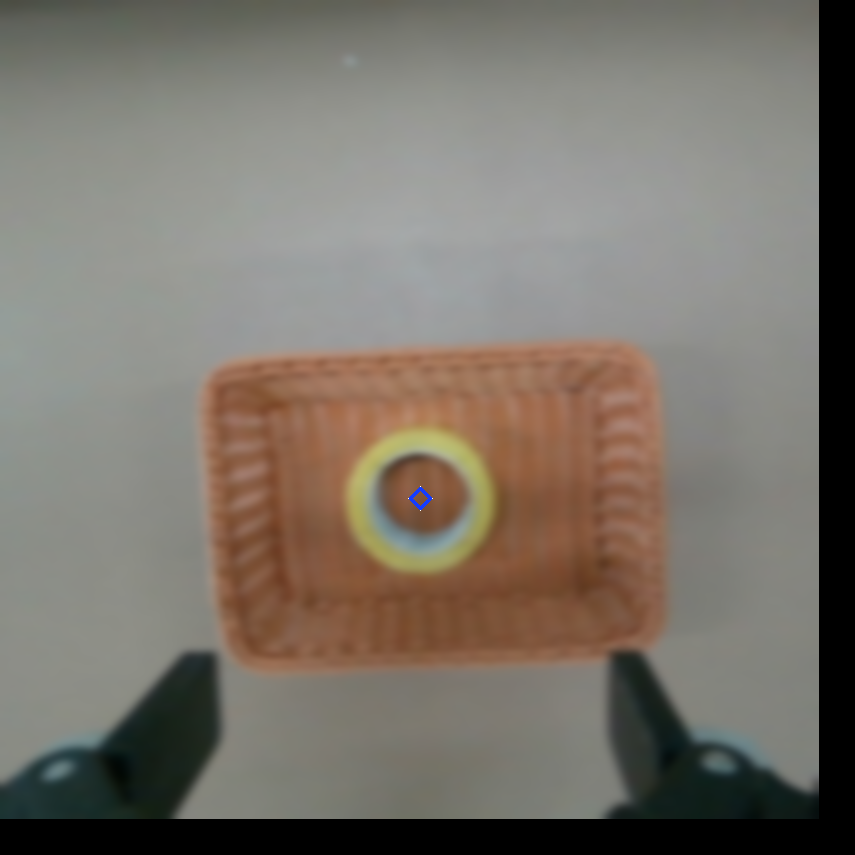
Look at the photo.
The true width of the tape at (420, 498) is 4.6 inches.
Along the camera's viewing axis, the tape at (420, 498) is 22.3 inches out.
